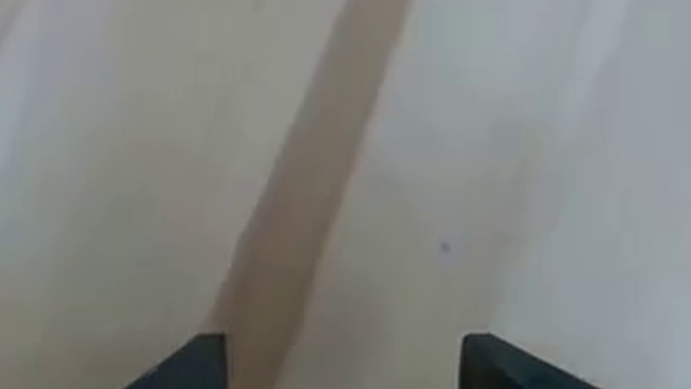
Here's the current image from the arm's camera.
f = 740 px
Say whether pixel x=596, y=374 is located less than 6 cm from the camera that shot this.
no
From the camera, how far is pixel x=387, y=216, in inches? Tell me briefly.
The range from the camera to pixel x=387, y=216 is 4.7 in.
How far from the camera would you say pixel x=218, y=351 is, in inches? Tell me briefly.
Pixel x=218, y=351 is at a depth of 4.0 in.
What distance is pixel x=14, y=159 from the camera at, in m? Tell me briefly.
Seen from the camera, pixel x=14, y=159 lies at a depth of 0.105 m.
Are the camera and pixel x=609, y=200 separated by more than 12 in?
no
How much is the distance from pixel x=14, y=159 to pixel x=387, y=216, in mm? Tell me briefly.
The actual distance between pixel x=14, y=159 and pixel x=387, y=216 is close to 57 mm.
